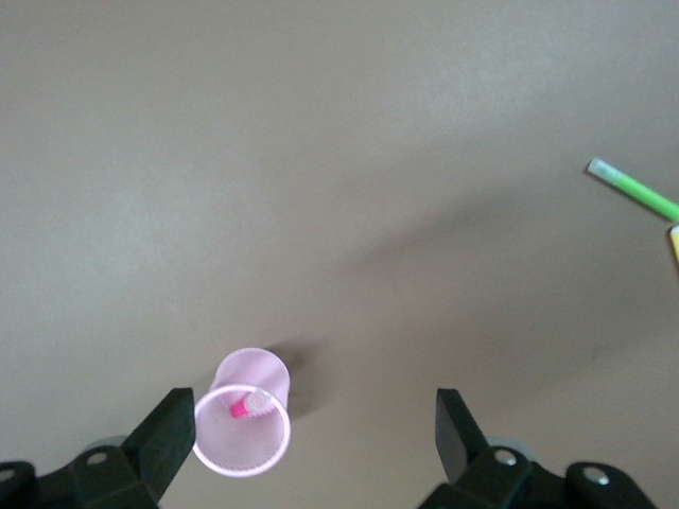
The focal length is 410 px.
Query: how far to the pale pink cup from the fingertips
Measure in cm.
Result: 33.1 cm
